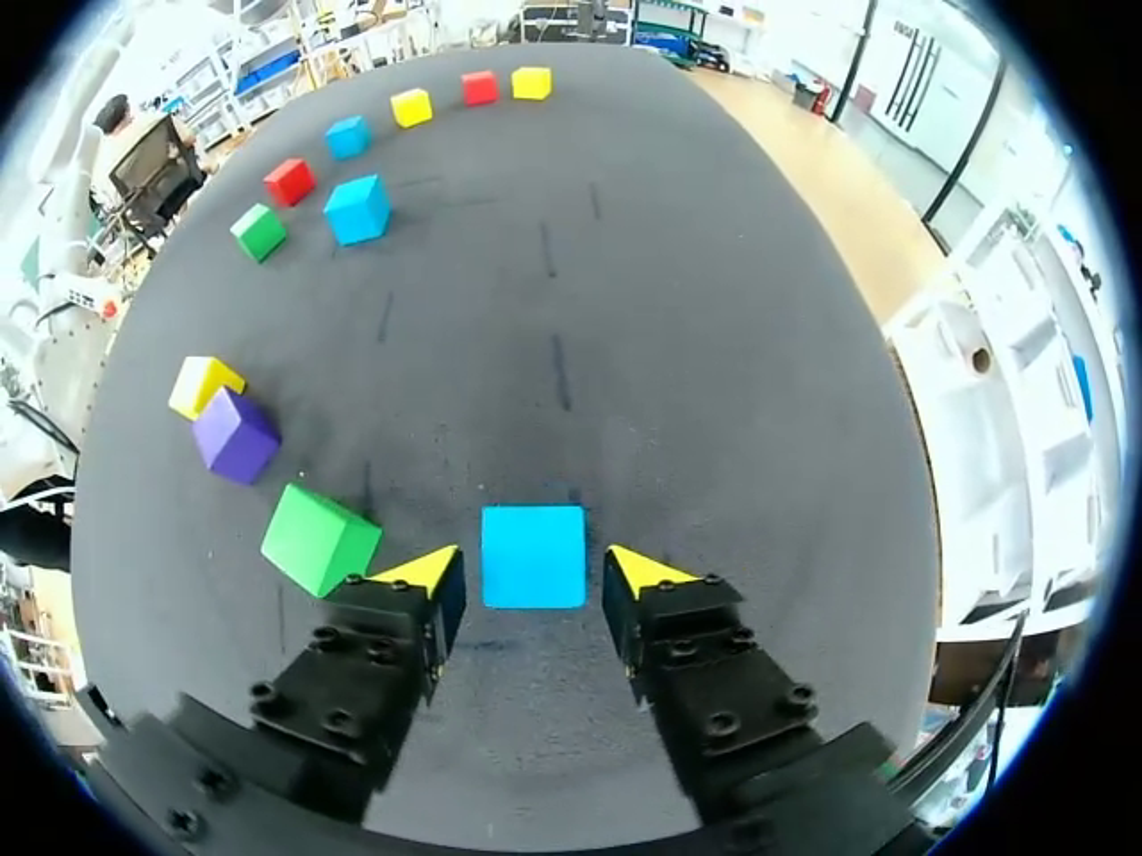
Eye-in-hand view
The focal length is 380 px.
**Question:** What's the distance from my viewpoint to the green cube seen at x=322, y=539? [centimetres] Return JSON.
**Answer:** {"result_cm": 10.2}

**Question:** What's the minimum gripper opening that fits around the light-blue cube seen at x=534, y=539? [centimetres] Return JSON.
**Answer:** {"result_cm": 3.0}

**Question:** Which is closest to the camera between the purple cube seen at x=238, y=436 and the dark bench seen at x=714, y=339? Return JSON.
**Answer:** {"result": "purple cube"}

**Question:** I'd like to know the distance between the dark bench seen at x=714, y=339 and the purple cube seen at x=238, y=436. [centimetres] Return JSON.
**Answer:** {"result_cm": 21.8}

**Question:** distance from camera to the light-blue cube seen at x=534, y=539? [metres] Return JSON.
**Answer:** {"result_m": 0.104}

